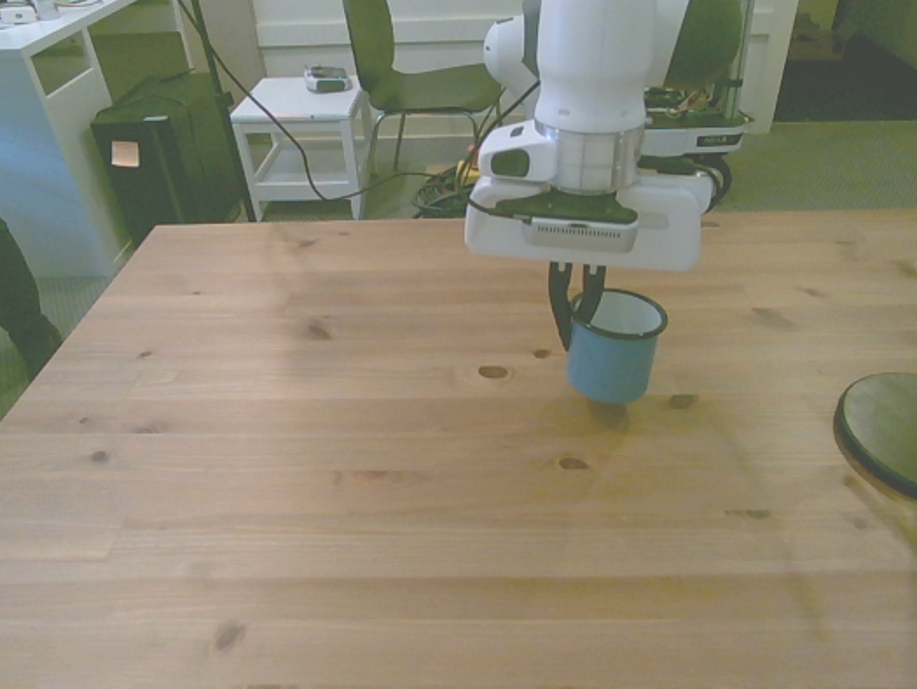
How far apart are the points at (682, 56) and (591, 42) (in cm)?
11.9
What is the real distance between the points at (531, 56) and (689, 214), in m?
0.180
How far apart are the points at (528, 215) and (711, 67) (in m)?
0.192
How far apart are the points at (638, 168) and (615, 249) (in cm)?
7.2
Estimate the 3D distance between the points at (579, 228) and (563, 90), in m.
0.122
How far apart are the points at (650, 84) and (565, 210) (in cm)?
13.4
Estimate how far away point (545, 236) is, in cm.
58.5
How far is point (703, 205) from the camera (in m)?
0.559
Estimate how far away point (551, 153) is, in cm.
52.7
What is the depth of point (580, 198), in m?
0.548
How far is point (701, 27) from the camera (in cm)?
54.4
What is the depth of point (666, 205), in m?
0.550
